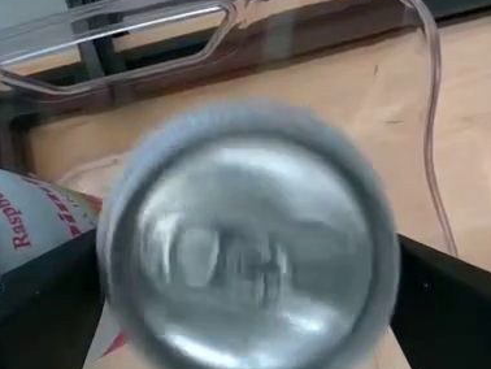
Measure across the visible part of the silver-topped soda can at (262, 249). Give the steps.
Physical size ≈ 6.2 cm
Opposite edges: (99, 249), (399, 249)
Apparent size = 399 − 99 = 300 px
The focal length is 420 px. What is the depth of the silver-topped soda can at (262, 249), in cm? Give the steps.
Depth = focal length × physical size / apparent size = 420 × 6.2 / 300 = 8.7 cm
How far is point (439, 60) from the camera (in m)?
0.20
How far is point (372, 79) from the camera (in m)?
0.21
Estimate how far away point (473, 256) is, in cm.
18.7
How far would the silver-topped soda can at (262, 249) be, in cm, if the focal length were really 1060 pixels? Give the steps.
Depth = focal length × physical size / apparent size = 1060 × 6.2 / 300 = 21.9 cm
